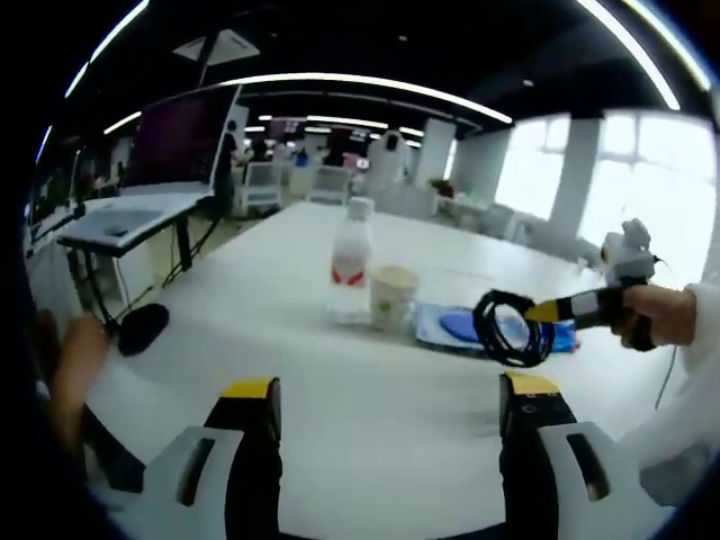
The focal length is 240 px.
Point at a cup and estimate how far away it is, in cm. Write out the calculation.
Pixel: (394, 284)
Edge pixels: (394, 266), (394, 330)
Size in pixels = 330 - 266 = 64 px
Real size: about 9.6 cm
Distance = focal length * real size / size in pixels = 240 * 9.6 / 64 = 36.0 cm
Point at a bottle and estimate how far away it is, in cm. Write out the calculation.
Pixel: (349, 306)
Edge pixels: (332, 259), (368, 261)
Size in pixels = sqrt((368 - 332)^2 + (261 - 259)^2) = 36 px
Real size: about 4.7 cm
Distance = focal length * real size / size in pixels = 240 * 4.7 / 36 = 31.3 cm
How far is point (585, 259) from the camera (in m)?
2.028
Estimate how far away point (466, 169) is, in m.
5.471
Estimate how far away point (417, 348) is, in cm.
32.7
